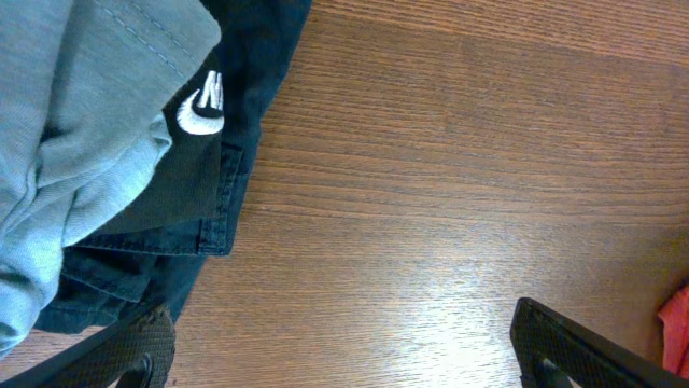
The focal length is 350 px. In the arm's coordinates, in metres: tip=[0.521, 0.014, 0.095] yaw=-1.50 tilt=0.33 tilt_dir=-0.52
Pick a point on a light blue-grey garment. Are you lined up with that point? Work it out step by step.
Light blue-grey garment: at (101, 57)
Spot straight below the gripper: (308, 222)
Offset right in the image ≈ -0.060 m
Offset up in the image ≈ 0.068 m
Image right, in the arm's axes = (cos(yaw), sin(yaw)) = (cos(-1.50), sin(-1.50)) = (0.071, -0.997)
Image up, in the arm's axes = (-sin(yaw), cos(yaw)) = (0.997, 0.071)
Move = offset right × image right + offset up × image up = -0.060 × (0.071, -0.997) + 0.068 × (0.997, 0.071) = (0.064, 0.065) m
Goal = tip + move = (0.521, 0.014) + (0.064, 0.065) = (0.585, 0.079) m
Length of the move = √(0.064² + 0.065²) = 0.091 m
Lined up (within 0.02 m)? 0.091 ≥ 0.02, so no
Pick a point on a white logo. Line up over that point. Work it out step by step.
White logo: at (197, 124)
Spot straight below the gripper: (308, 222)
Offset right in the image ≈ -0.045 m
Offset up in the image ≈ 0.052 m
Image right, in the arm's axes = (cos(yaw), sin(yaw)) = (cos(-1.50), sin(-1.50)) = (0.071, -0.997)
Image up, in the arm's axes = (-sin(yaw), cos(yaw)) = (0.997, 0.071)
Move = offset right × image right + offset up × image up = -0.045 × (0.071, -0.997) + 0.052 × (0.997, 0.071) = (0.049, 0.049) m
Goal = tip + move = (0.521, 0.014) + (0.049, 0.049) = (0.570, 0.063) m
Length of the move = √(0.049² + 0.049²) = 0.069 m
Lined up to begin with (within 0.02 m)? 0.069 ≥ 0.02, so no
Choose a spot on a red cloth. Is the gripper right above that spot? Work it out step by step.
Red cloth: at (673, 314)
Spot straight below the gripper: (308, 222)
Offset right in the image ≈ 0.271 m
Offset up in the image ≈ -0.082 m
Image right, in the arm's axes = (cos(yaw), sin(yaw)) = (cos(-1.50), sin(-1.50)) = (0.071, -0.997)
Image up, in the arm's axes = (-sin(yaw), cos(yaw)) = (0.997, 0.071)
Move = offset right × image right + offset up × image up = 0.271 × (0.071, -0.997) + (-0.082) × (0.997, 0.071) = (-0.063, -0.276) m
Goal = tip + move = (0.521, 0.014) + (-0.063, -0.276) = (0.458, -0.262) m
Length of the move = √((-0.063)² + (-0.276)²) = 0.283 m
Lined up (within 0.02 m)? 0.283 ≥ 0.02, so no
